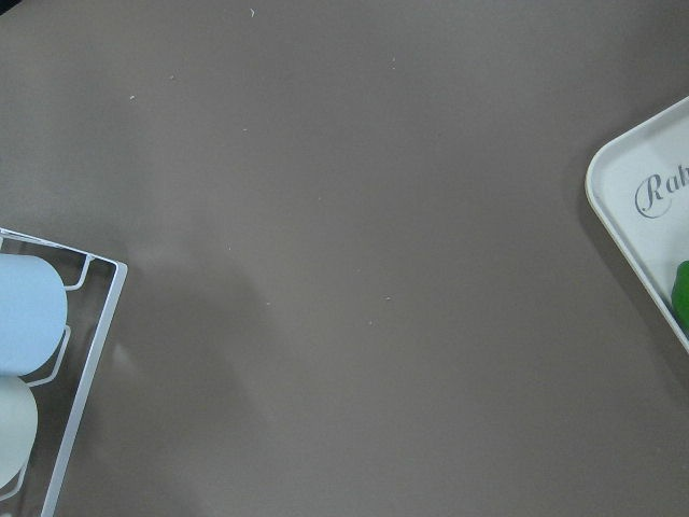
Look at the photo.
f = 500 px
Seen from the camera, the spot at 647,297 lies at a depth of 35.0 cm.
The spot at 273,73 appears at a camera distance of 39.6 cm.
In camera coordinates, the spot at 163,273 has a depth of 38.8 cm.
